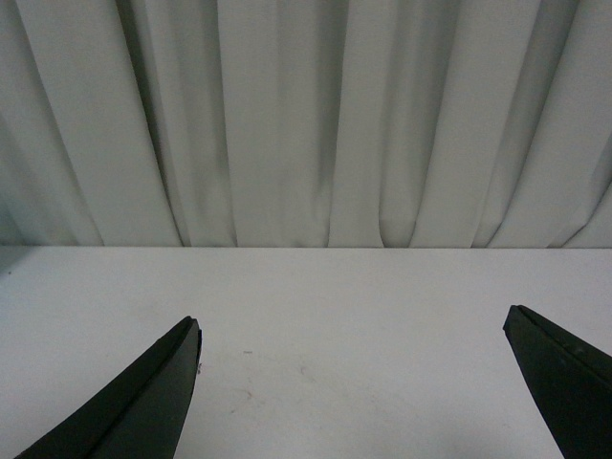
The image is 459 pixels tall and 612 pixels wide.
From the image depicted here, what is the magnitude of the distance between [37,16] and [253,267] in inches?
15.14

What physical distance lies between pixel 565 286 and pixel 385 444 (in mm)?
360

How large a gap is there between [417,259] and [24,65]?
57.0cm

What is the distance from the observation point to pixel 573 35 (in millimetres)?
405

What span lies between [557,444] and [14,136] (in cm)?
63.0

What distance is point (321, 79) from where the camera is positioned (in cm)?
45.1

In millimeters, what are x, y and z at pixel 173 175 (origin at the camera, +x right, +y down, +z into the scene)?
(-186, -82, 534)

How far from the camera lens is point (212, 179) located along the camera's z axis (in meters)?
0.537

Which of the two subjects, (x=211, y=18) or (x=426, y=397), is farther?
(x=211, y=18)

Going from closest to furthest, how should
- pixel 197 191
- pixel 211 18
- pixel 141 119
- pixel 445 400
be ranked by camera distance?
pixel 445 400, pixel 211 18, pixel 141 119, pixel 197 191

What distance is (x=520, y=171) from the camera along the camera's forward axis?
51.0 centimetres

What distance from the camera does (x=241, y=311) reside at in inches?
18.96

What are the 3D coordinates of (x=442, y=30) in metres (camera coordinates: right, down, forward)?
(0.153, -0.229, 0.424)

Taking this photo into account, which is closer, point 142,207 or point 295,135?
point 295,135

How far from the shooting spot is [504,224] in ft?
1.826

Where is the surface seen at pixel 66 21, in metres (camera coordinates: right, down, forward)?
(-0.260, -0.230, 0.408)

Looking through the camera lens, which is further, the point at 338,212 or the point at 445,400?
the point at 338,212

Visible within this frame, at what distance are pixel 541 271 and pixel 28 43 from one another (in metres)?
0.726

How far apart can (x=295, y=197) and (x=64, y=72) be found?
0.316 metres

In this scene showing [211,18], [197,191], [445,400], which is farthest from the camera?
[197,191]

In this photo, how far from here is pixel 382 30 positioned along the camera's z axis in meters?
0.400

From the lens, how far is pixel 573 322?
0.460 meters

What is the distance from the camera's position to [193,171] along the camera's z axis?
0.520 m
